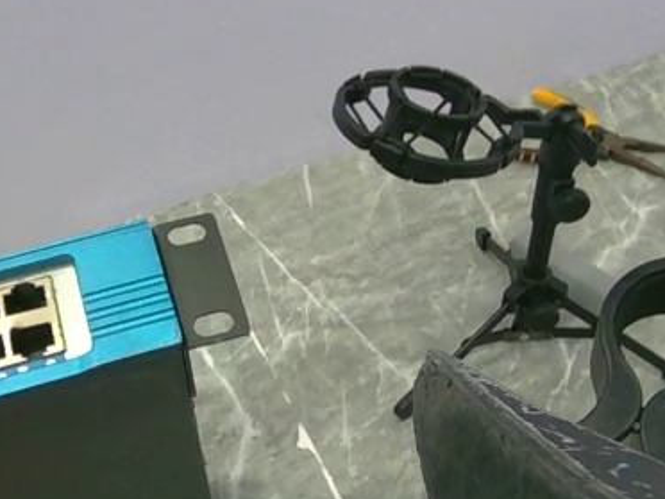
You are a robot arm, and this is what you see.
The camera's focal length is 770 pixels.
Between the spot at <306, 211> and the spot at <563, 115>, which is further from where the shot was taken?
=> The spot at <306, 211>
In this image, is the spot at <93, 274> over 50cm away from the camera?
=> No
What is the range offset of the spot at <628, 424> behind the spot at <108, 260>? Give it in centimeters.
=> 3.7cm
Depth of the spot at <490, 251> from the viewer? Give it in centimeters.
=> 65.5cm
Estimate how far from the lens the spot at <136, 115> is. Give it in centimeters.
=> 64.5cm
